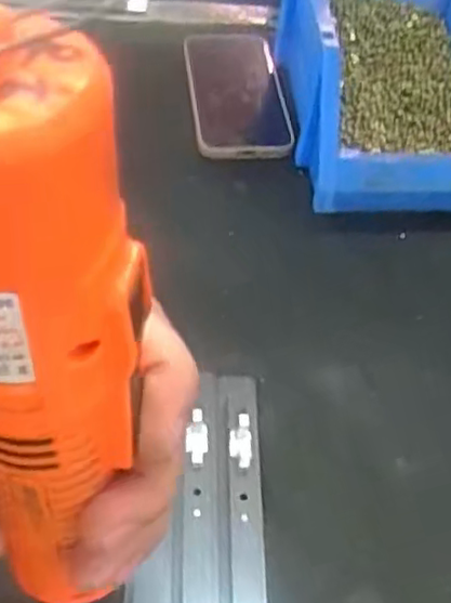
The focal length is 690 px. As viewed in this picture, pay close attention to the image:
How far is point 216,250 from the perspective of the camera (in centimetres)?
52.3

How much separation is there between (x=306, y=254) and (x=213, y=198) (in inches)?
3.28

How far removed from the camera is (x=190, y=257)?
20.62 inches

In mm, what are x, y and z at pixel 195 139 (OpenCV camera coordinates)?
(-24, -128, 558)

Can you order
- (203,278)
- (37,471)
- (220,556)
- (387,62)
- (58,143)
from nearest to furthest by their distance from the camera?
(58,143) → (37,471) → (220,556) → (203,278) → (387,62)

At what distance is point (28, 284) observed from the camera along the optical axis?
0.126 metres

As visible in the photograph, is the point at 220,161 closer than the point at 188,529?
No

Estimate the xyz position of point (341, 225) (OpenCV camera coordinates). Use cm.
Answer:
(8.7, -5.7, 52.6)

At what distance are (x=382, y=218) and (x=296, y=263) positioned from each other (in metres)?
0.071

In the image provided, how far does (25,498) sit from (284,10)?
1.798 ft

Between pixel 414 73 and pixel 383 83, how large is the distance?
3.0 centimetres

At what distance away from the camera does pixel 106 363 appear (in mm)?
150

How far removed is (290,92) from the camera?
58.3cm

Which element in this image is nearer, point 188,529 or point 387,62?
point 188,529

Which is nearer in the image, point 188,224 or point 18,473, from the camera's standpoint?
point 18,473

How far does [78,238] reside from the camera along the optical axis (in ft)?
0.406

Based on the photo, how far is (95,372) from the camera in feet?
0.492

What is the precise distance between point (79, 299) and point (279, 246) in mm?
404

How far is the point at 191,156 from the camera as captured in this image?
1.813 ft

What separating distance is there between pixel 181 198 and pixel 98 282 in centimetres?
40.4

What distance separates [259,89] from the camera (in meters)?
0.604

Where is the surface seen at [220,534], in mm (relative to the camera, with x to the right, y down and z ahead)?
(-3, 120, 352)

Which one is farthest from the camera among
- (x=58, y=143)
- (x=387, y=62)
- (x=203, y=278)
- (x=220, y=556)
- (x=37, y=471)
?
(x=387, y=62)
